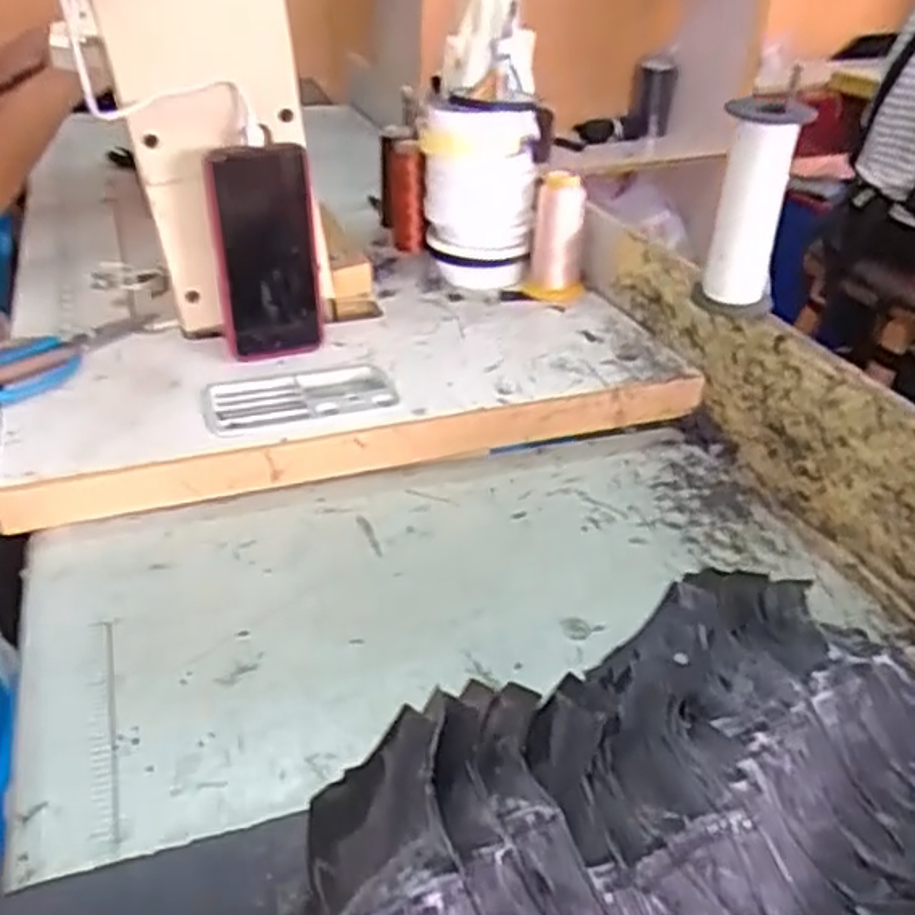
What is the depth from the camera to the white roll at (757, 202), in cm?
65.7
